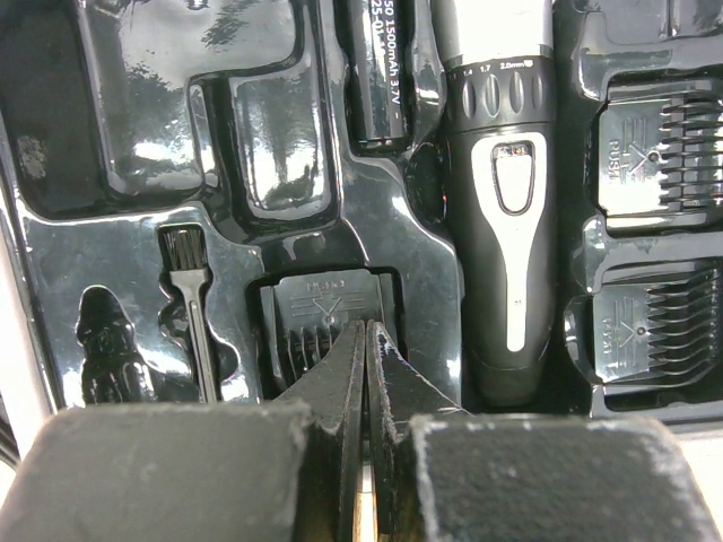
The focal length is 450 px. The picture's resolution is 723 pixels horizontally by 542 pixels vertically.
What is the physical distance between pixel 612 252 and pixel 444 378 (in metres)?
0.07

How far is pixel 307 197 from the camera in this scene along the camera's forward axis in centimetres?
17.1

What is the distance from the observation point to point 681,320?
0.16 m

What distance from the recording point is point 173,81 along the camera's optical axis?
6.78 inches

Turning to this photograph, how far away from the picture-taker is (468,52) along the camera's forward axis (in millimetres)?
137

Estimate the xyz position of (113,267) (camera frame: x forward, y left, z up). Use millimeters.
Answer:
(143, 83, 4)

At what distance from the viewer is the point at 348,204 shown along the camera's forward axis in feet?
0.47

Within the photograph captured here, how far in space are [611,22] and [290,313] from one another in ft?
0.47

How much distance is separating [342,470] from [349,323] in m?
0.09

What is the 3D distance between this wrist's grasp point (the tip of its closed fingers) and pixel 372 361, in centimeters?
4.4

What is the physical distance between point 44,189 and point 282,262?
0.265 feet

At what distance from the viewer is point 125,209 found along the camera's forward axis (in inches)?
5.71

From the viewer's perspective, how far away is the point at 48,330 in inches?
5.70

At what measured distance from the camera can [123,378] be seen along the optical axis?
15.8 centimetres

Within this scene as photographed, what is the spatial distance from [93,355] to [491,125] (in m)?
0.15

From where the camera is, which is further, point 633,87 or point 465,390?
point 465,390

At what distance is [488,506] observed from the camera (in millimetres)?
29

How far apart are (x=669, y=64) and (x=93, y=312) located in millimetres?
201

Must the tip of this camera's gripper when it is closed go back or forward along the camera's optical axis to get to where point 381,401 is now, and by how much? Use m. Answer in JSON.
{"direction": "back", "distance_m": 0.068}

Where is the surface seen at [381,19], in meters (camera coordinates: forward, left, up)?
(0.131, -0.003, 0.077)

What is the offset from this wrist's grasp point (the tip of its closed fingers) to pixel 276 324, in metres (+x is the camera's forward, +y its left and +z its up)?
(0.004, 0.031, 0.002)

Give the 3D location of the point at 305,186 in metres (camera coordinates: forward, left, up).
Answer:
(0.171, 0.025, 0.035)

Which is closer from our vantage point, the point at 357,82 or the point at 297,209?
the point at 357,82

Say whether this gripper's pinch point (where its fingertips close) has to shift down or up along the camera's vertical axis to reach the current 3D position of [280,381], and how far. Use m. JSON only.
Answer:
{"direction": "down", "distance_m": 0.019}
